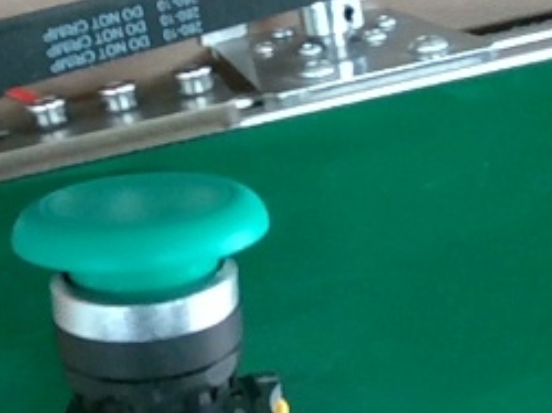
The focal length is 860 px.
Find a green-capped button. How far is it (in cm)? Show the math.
Position in the image: (140, 237)
Opposite edges: (12, 236), (259, 236)
Apparent size = 259 − 12 = 247 px
Physical size ≈ 3.7 cm
Depth = focal length × physical size / apparent size = 860 × 3.7 / 247 = 12.9 cm
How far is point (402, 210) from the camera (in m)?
0.176
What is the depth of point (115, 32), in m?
0.169
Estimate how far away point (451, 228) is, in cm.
17.9
